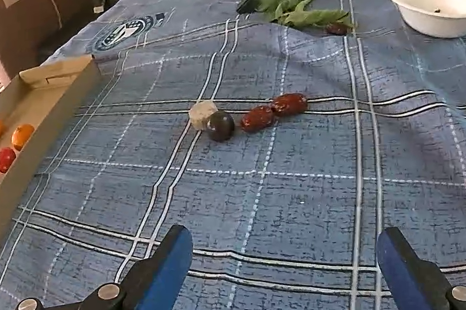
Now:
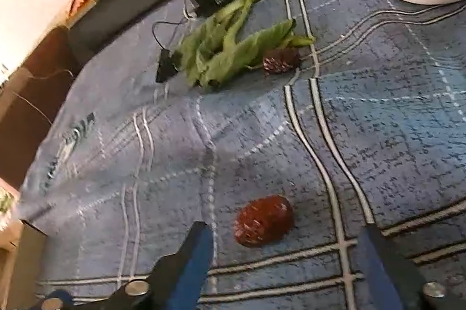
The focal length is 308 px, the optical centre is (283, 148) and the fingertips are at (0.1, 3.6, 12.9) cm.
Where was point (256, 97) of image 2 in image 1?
[325, 36]
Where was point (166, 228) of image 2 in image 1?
[246, 79]
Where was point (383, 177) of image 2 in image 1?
[382, 80]
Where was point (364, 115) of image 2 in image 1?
[380, 57]
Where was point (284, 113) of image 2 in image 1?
[341, 46]
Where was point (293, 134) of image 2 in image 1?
[343, 56]
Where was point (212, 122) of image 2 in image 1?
[293, 40]
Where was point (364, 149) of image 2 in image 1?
[377, 67]
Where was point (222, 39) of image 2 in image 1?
[295, 5]
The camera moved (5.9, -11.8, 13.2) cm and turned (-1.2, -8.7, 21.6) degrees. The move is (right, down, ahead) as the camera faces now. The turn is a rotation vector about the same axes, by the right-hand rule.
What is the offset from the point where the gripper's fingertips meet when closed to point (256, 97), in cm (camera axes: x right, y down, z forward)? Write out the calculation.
Same point in image 1: (325, 36)
Lens distortion: too large to triangulate
Estimated depth ≈ 18.0 cm
Right of the camera = (x − centre x) × depth / focal length = (256 − 283) × 18.0 / 308 = -1.6 cm
Down from the camera = (y − centre y) × depth / focal length = (97 − 148) × 18.0 / 308 = -3.0 cm
From the fingertips = (right, down, depth) − fingertips = (-1.6, -3.0, 18.0) − (0.1, 3.6, 12.9) = (-1.7, -6.6, 5.1) cm
Would closing now pinch that exact spot? no
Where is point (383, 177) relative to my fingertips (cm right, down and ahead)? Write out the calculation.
Same point in image 1: (382, 80)
Lens distortion: too large to triangulate
Estimated depth ≈ 12.2 cm
Right of the camera = (x − centre x) × depth / focal length = (383 − 283) × 12.2 / 308 = 4.0 cm
Down from the camera = (y − centre y) × depth / focal length = (177 − 148) × 12.2 / 308 = 1.1 cm
From the fingertips = (right, down, depth) − fingertips = (4.0, 1.1, 12.2) − (0.1, 3.6, 12.9) = (3.9, -2.5, -0.7) cm
Would closing now pinch that exact spot? no
